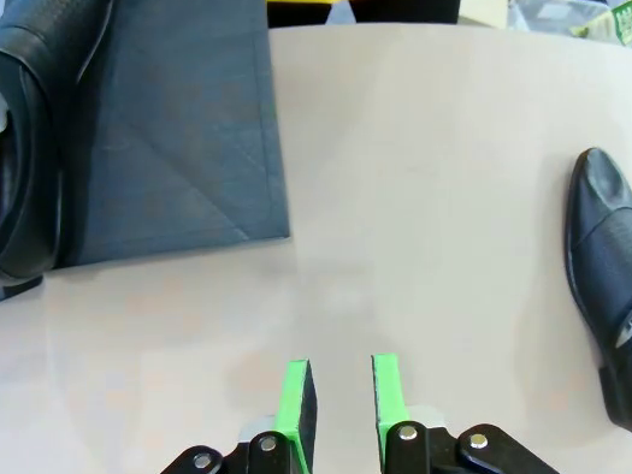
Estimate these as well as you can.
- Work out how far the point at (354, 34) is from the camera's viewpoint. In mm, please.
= 381
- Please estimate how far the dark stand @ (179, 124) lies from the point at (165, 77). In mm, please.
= 35
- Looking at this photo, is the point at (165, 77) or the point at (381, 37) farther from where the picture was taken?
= point at (381, 37)
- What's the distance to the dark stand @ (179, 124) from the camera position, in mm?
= 273
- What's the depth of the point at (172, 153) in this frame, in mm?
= 274
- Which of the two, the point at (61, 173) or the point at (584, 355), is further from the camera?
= point at (584, 355)
